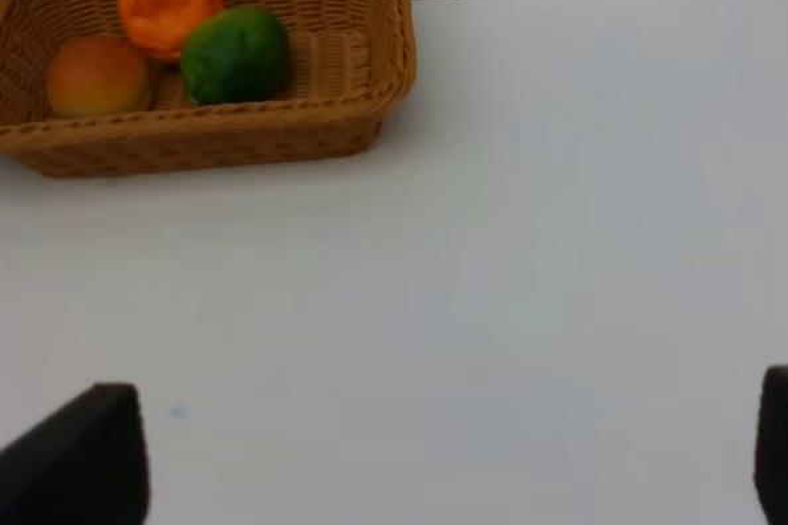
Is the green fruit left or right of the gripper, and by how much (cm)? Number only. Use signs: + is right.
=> -12.6
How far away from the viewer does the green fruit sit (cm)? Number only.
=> 52.4
